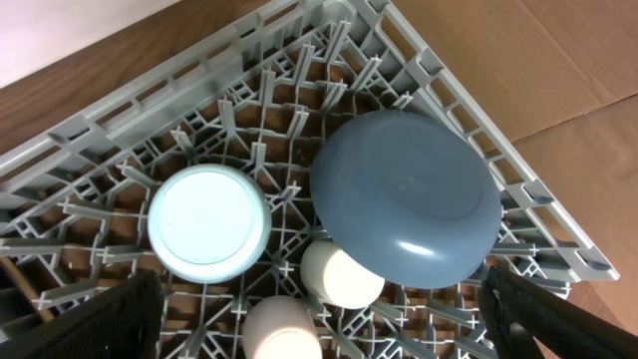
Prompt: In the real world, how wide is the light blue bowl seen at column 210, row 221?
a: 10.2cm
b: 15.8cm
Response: a

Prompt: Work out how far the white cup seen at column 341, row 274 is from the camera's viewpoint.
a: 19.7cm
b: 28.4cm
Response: b

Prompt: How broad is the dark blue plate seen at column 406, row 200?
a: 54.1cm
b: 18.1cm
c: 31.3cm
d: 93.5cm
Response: b

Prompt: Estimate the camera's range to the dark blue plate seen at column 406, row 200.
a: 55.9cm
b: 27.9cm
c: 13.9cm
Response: b

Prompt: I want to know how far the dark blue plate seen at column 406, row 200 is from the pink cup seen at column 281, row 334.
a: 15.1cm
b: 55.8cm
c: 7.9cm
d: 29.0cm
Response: a

